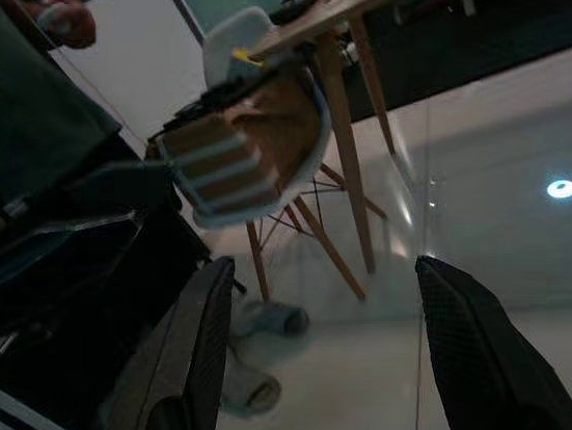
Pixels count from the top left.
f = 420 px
Operator: Guess how far pixel (18, 25) is from the lens. Answer in m. Roughly is fine.
Robot: 0.84 m
Operator: I'd like to know the distance between pixel (366, 295) and pixel (379, 306). Answer in m. Roughly is fine.
Robot: 0.06 m
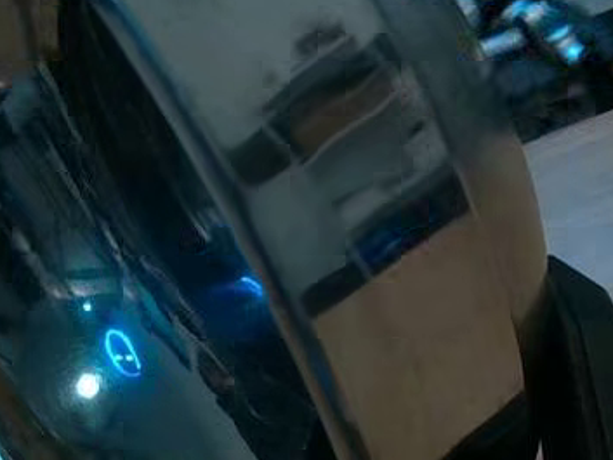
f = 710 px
Operator: Guess how far pixel (558, 323) is from the lens. Answer in m. Roughly is fine.
Robot: 0.08 m
Operator: I'd like to know the distance between pixel (516, 322) and pixel (499, 420). Answer in m. Roughly is fine.
Robot: 0.01 m
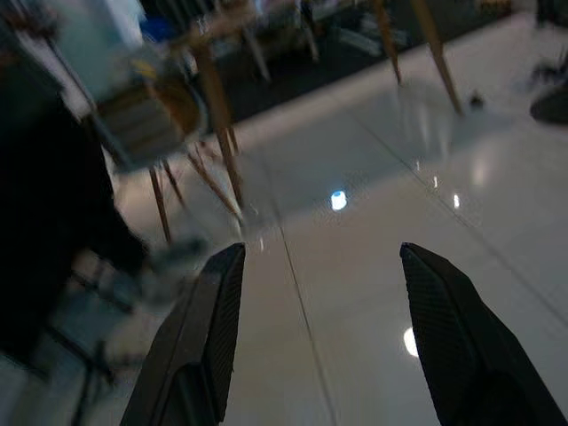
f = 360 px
Operator: Guess how far pixel (340, 352) is from the lens. Answer in m. Roughly is fine.
Robot: 0.90 m
Operator: I'd like to know the distance between pixel (215, 272) and pixel (432, 307). Answer in m. Roughly is fine.
Robot: 0.05 m
